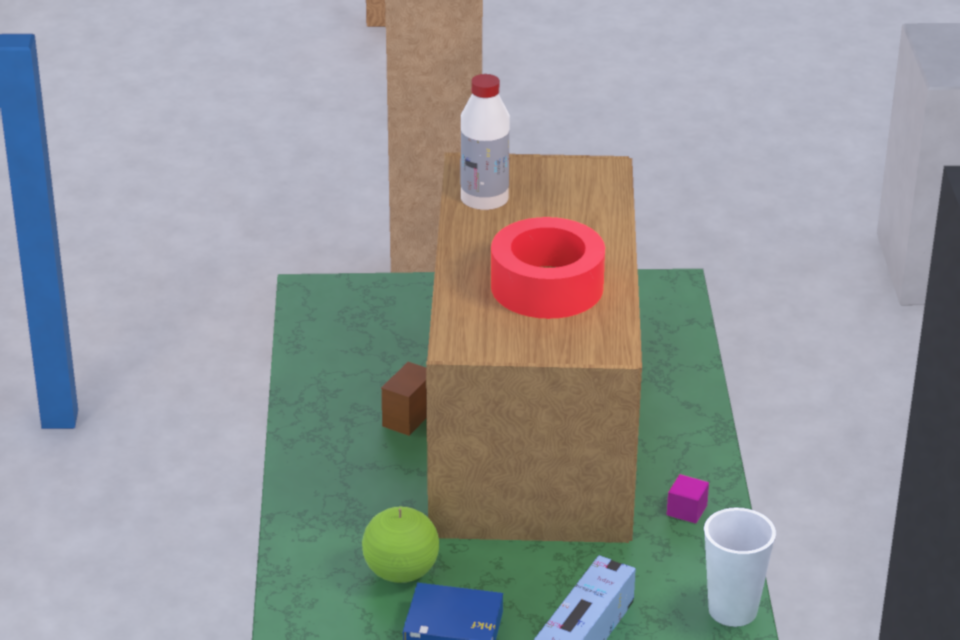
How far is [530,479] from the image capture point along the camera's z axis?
2341 millimetres

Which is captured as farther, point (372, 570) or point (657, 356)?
point (657, 356)

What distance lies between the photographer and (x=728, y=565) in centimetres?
222.9

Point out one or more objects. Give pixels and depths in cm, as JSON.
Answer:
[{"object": "cup", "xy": [737, 563], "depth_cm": 222.4}]

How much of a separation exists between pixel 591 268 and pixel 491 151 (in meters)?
0.214

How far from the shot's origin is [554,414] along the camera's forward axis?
2.294 meters

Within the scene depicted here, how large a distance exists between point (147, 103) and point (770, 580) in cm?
191.2

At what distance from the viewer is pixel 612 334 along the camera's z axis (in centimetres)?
230.8

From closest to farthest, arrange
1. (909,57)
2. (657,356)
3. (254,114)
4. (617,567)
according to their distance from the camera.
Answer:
(617,567) → (657,356) → (909,57) → (254,114)

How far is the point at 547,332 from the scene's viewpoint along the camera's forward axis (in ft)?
7.580

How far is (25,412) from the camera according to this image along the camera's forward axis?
4016mm

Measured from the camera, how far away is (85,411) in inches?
158.26

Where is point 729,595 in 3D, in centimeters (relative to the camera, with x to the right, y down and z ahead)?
(24.2, 26.7, 225.4)

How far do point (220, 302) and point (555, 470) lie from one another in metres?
2.050

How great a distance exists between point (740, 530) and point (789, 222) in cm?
231.9

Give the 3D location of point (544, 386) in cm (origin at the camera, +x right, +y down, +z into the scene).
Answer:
(6.3, 6.5, 227.5)

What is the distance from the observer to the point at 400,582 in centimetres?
231.6

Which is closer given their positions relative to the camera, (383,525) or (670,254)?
(383,525)
